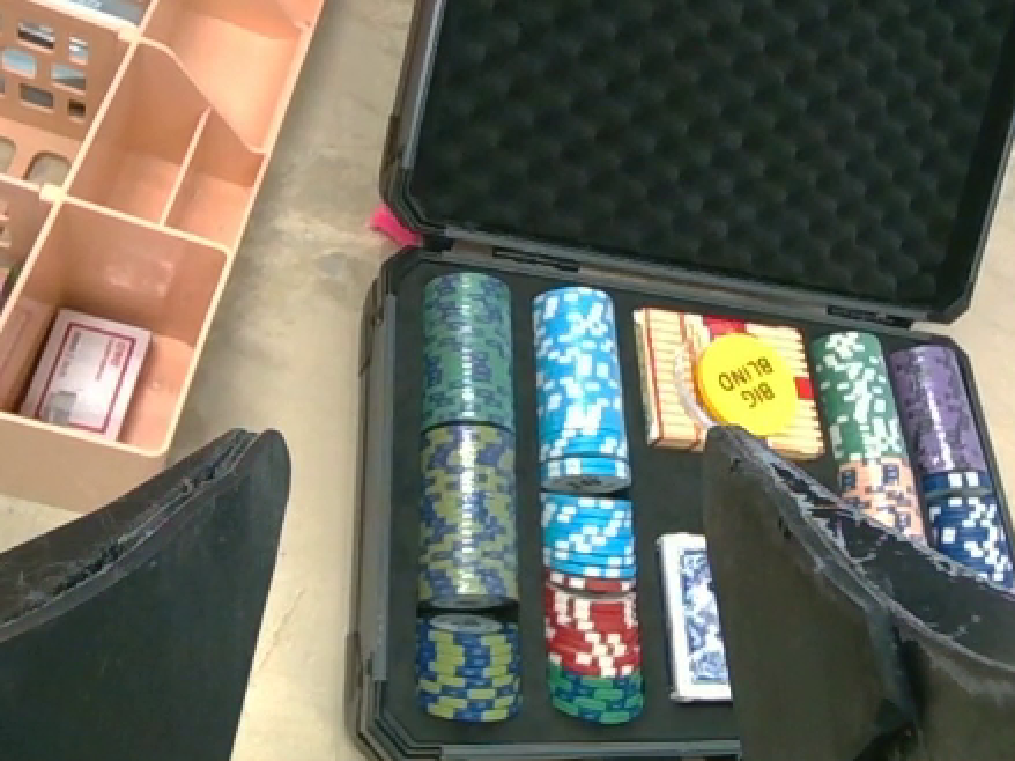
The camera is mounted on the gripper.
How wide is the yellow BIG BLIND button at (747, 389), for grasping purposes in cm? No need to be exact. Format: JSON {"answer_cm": 5}
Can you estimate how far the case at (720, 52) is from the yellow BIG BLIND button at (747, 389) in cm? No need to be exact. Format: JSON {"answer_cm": 17}
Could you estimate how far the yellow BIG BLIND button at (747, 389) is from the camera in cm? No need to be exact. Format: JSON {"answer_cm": 45}
